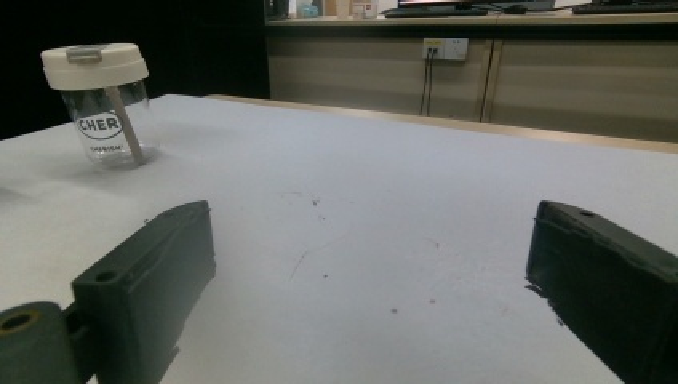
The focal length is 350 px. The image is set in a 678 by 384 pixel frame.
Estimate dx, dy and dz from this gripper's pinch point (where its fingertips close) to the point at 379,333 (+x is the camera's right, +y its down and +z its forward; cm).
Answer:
(1.2, 6.4, 6.0)

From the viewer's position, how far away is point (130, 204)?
29.6 cm

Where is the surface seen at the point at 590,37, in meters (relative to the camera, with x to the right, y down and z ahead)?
(0.877, -0.535, 1.199)

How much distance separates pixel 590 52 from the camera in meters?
1.218

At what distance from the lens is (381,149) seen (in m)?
0.378

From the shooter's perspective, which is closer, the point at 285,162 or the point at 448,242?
the point at 448,242

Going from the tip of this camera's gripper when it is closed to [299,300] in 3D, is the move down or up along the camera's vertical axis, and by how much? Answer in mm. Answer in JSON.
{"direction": "down", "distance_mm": 54}

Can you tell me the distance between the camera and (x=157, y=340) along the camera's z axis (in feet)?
0.220

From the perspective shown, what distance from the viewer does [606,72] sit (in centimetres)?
122.6

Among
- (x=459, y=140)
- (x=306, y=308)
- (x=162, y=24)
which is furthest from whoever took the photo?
(x=162, y=24)

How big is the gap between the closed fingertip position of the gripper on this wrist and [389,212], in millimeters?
160

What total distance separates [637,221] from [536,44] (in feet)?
4.226

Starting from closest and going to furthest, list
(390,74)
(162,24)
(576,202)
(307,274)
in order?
(307,274) → (576,202) → (162,24) → (390,74)

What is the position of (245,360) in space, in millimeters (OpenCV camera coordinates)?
(-44, 79, 162)

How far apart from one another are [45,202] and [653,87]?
1654 millimetres

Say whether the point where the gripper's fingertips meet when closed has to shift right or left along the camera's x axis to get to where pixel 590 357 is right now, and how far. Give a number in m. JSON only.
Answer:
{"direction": "right", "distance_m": 0.105}

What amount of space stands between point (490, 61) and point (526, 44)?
135 mm

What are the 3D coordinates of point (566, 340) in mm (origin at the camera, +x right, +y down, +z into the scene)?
(108, 70, 163)

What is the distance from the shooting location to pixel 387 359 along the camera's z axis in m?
0.159

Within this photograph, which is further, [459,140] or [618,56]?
[618,56]

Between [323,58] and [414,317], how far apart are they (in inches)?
62.72

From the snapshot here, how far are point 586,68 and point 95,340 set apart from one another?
1.583m

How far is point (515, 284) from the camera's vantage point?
0.644 ft

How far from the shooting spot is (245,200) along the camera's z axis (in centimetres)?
29.3

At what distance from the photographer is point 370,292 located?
0.645 ft

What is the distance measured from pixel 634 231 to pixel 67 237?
40.1 cm

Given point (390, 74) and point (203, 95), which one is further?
point (390, 74)
